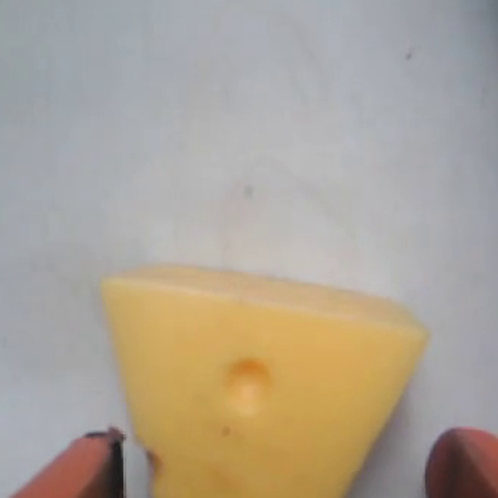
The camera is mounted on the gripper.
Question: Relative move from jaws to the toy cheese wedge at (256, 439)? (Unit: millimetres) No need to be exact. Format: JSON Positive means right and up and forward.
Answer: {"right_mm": -5, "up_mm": 11, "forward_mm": -5}

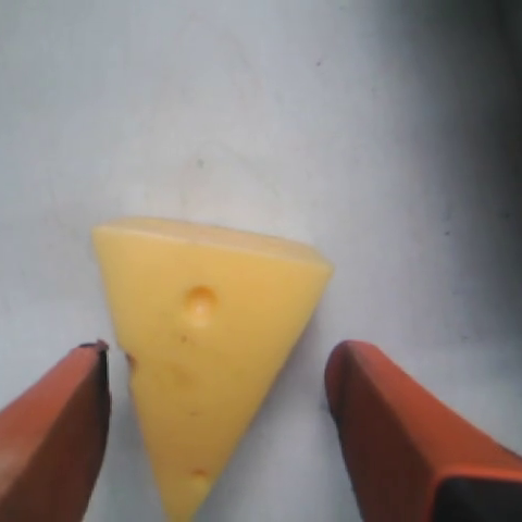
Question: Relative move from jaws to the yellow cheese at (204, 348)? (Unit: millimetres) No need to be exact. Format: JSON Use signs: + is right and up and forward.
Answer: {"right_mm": -4, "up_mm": 12, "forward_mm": -5}

